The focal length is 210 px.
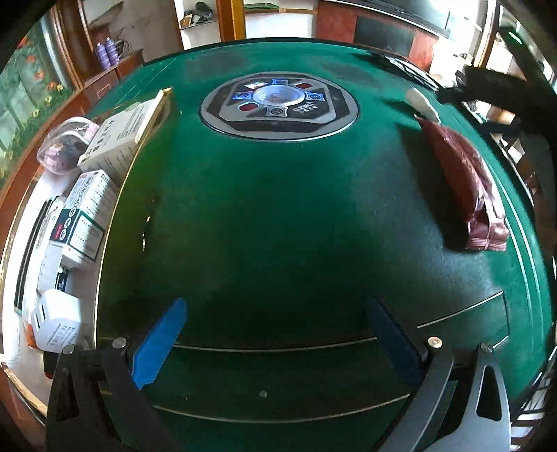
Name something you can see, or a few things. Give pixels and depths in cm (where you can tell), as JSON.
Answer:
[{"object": "white plug adapter", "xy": [57, 323]}, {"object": "tray", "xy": [115, 216], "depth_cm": 9.6}, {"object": "clear pouch", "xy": [64, 144]}, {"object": "round control panel", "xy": [278, 103], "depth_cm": 21.3}, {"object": "red packet", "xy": [463, 187]}]

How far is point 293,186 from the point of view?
0.507 ft

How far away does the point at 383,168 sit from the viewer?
165 millimetres

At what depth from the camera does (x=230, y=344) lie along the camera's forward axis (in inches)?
4.15

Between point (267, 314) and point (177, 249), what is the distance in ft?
0.238

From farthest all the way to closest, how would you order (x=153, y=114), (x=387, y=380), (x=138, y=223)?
(x=153, y=114) > (x=138, y=223) > (x=387, y=380)

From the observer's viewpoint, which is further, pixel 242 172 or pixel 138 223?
pixel 242 172

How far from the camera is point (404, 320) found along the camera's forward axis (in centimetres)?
7.7

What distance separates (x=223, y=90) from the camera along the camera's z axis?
0.774 feet

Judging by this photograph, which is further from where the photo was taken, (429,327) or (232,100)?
(232,100)

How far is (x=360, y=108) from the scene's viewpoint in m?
0.214

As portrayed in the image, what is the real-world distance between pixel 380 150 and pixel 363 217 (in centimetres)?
8.6

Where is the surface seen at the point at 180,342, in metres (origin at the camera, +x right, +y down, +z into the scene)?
(-0.057, 0.064, 0.105)

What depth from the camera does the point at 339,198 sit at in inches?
5.90

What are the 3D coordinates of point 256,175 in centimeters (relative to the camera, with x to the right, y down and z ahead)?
(-1.6, -4.5, 16.0)

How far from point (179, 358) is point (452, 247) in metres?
0.210

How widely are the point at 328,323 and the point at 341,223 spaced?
66 millimetres

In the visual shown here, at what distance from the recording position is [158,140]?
0.155m
